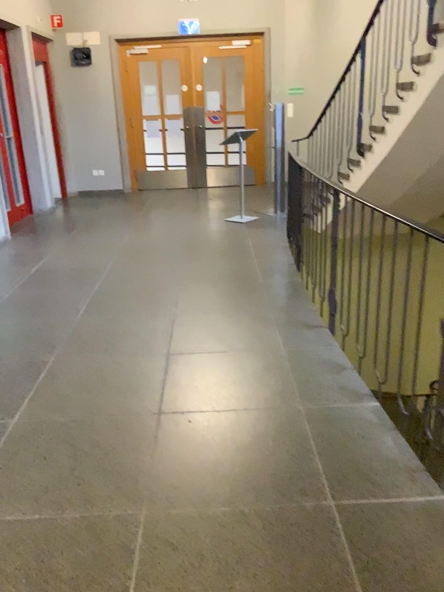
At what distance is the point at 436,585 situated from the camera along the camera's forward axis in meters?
1.67

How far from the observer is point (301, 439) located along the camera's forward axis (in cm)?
243

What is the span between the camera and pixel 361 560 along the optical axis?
5.80ft

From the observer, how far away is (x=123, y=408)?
8.96 feet

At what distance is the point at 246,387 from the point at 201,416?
352 millimetres

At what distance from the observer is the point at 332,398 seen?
2.76 m

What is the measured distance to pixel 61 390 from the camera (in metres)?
2.92

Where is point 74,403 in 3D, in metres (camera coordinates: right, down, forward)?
(-0.75, 0.54, 2.79)

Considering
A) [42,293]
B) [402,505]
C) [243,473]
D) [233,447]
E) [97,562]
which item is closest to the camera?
[97,562]

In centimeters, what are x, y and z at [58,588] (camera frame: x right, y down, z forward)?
(-50, 90, 169)

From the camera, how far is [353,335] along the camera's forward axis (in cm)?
314

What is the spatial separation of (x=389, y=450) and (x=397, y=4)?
3474 mm

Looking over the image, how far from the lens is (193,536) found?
1.89 metres

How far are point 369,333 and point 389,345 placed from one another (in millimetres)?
253

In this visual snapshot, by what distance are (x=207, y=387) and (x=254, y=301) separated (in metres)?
1.35

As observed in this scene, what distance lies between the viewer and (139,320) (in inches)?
152

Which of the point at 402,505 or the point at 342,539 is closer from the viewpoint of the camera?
the point at 342,539

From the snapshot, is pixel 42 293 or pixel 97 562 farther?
pixel 42 293

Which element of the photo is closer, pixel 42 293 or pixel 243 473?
pixel 243 473

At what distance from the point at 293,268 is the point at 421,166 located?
4.45 ft

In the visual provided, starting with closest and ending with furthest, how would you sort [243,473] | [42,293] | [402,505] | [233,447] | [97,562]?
[97,562], [402,505], [243,473], [233,447], [42,293]

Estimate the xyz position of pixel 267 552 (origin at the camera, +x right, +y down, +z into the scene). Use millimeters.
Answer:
(148, 841, 1814)

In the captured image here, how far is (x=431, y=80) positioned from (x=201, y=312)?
7.17 feet
